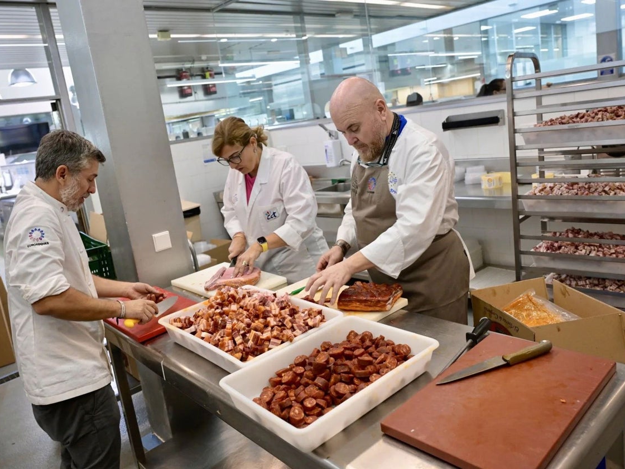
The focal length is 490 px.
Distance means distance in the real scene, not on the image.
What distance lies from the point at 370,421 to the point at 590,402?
1.79 ft

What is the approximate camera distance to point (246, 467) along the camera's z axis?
2.41 meters

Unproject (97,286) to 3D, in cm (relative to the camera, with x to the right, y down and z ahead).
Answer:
(-104, 25, 239)

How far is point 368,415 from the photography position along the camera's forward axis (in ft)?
4.42

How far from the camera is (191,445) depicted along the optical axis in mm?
2680

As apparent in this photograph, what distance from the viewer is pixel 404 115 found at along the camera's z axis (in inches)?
190

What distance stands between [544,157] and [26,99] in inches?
225

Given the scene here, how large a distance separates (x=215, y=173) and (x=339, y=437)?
5.59 metres

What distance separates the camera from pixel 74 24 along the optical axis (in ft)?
8.83

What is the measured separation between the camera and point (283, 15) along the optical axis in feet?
21.0

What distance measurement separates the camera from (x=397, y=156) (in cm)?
214

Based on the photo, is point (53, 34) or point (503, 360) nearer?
point (503, 360)

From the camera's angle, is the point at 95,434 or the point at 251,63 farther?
the point at 251,63

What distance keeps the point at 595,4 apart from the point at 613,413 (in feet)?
11.0

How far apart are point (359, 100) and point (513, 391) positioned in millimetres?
1304

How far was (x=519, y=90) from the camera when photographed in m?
3.82

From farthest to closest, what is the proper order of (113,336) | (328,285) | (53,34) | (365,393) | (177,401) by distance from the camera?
(53,34), (177,401), (113,336), (328,285), (365,393)

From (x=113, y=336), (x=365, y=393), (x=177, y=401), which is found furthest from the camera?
(x=177, y=401)

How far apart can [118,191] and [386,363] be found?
6.42 ft

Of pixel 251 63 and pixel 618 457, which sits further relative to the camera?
pixel 251 63

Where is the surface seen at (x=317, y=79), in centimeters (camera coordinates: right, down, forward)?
(6, -191, 605)

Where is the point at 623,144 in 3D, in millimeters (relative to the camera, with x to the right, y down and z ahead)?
(1643, -477, 2590)

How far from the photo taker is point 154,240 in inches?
114
